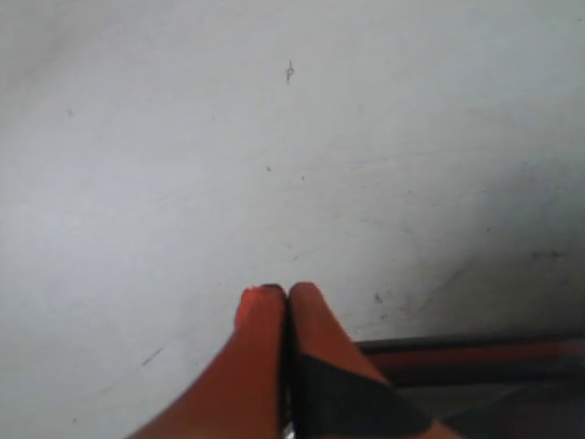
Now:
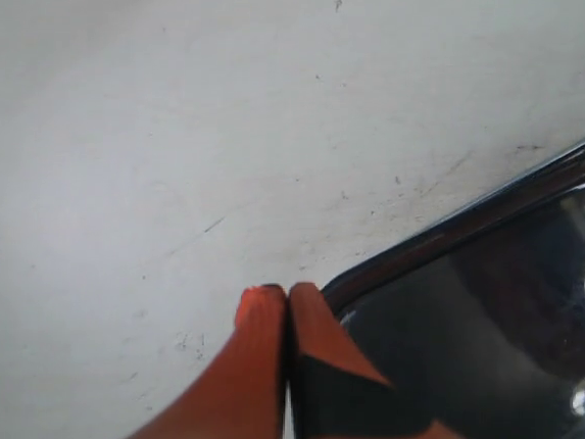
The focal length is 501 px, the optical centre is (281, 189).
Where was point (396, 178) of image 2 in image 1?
[376, 295]
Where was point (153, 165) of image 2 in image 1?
[71, 285]
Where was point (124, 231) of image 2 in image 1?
[43, 364]
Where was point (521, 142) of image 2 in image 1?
[536, 248]
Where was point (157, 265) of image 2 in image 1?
[87, 405]
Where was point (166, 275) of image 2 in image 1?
[99, 416]
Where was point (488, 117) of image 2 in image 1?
[492, 217]
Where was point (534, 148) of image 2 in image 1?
[554, 256]
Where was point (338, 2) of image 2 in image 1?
[289, 73]
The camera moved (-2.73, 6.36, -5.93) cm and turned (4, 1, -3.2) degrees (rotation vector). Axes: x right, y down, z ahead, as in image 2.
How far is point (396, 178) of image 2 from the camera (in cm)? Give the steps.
In image 1: (376, 295)
Lens distortion: small
Without the rotation = (376, 295) rotated by (-4, -1, 3.2) degrees = (361, 337)
Disparity in y = 337 - 178 = 159 px
Pixels from centre = 337 - 189 = 148 px
Depth = (focal length · move down - pixels from centre · move ahead) / disparity = (501 · 6.36 - 148 · (-5.93)) / 159 = (3186.36 - (-877.64)) / 159 = 4064 / 159 = 25.6 cm
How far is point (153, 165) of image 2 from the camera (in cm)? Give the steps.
In image 1: (71, 285)
Lens distortion: small
Without the rotation = (71, 285) rotated by (-4, -1, 3.2) degrees = (51, 310)
Disparity in y = 310 - 165 = 145 px
Pixels from centre = 310 - 189 = 121 px
Depth = (focal length · move down - pixels from centre · move ahead) / disparity = (501 · 6.36 - 121 · (-5.93)) / 145 = (3186.36 - (-717.53)) / 145 = 3903.89 / 145 = 26.9 cm
